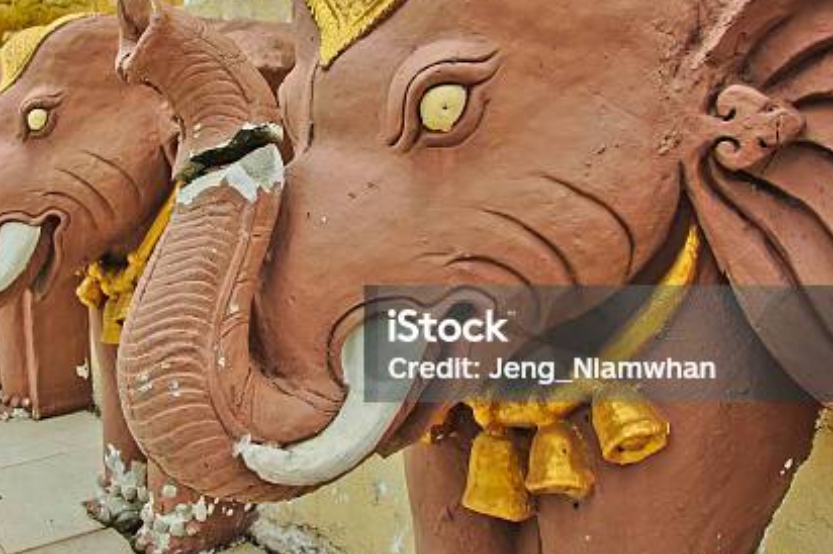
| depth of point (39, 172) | 2.0 m. |
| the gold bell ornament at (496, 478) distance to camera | 1.3 m. |
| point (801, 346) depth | 1.1 m. |
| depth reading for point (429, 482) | 1.4 m. |
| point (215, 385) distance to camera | 1.1 m. |
